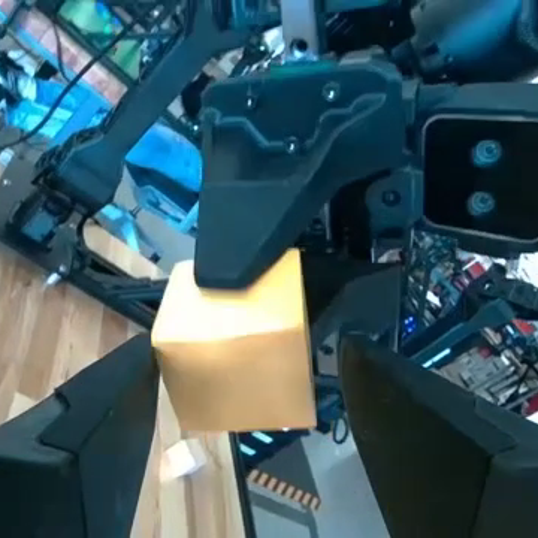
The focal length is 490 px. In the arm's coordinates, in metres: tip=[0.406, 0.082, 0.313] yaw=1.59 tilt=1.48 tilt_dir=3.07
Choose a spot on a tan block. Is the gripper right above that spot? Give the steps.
Tan block: pixel (229, 335)
Going straight down, the gripper lands at: (258, 357)
Offset right in the image: about -0.010 m
Offset up in the image: about -0.001 m
Image right, in the arm's axes = (cos(yaw), sin(yaw)) = (cos(1.59), sin(1.59)) = (-0.019, 1.000)
Image up, in the arm's axes = (-sin(yaw), cos(yaw)) = (-1.000, -0.019)
Move = offset right * image right + offset up * image up = -0.010 * (-0.019, 1.000) + (-0.001) * (-1.000, -0.019) = (0.001, -0.010) m
Goal = tip + move = (0.406, 0.082) + (0.001, -0.010) = (0.407, 0.072) m
Length of the move = sqrt(0.001^2 + (-0.010)^2) = 0.010 m
Lined up (within 0.02 m)? 0.010 < 0.02, so yes
